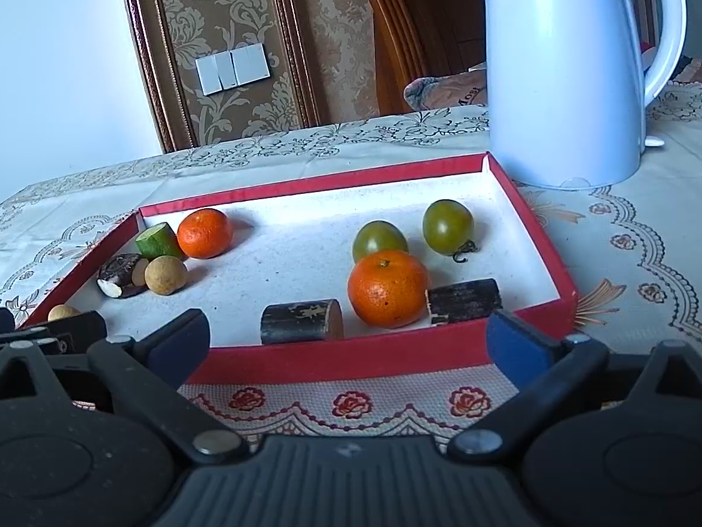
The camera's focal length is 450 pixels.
Suppose the picture is rotated 270 degrees counterclockwise. Is the white electric kettle at (568, 87) then in the bottom or top half?
a) bottom
b) top
-> a)
Suppose someone mistakenly exchanged the positions of the round green tomato at (449, 222) and the white electric kettle at (568, 87). Would the round green tomato at (449, 222) end up on the right or left of the white electric kettle at (568, 87) from this camera's view?
a) left
b) right
-> b)
If the items were numbered upward starting from the bottom of the picture, which of the round green tomato at (449, 222) or the white electric kettle at (568, 87) gets the larger number?
a) the round green tomato
b) the white electric kettle
-> b)
